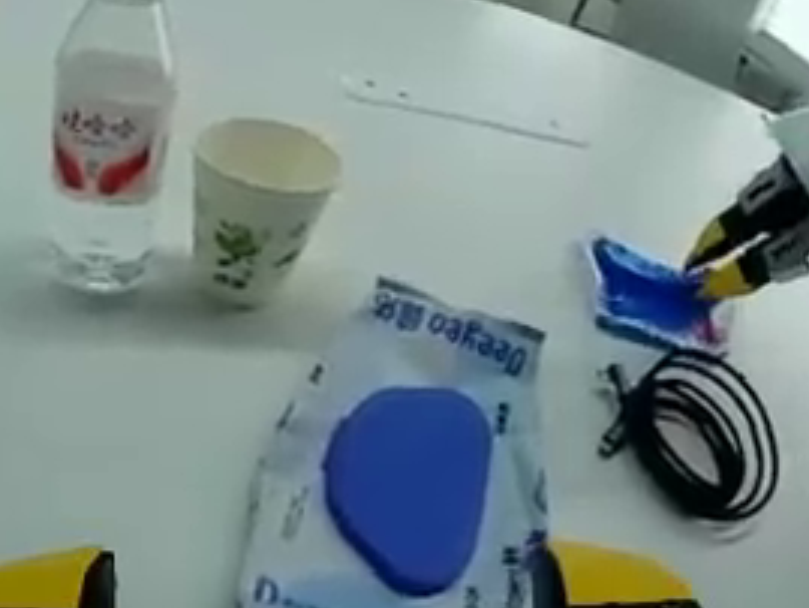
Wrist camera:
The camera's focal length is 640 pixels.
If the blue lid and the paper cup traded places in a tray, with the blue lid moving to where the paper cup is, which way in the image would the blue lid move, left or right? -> Left.
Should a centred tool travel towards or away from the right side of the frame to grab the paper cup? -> Away from.
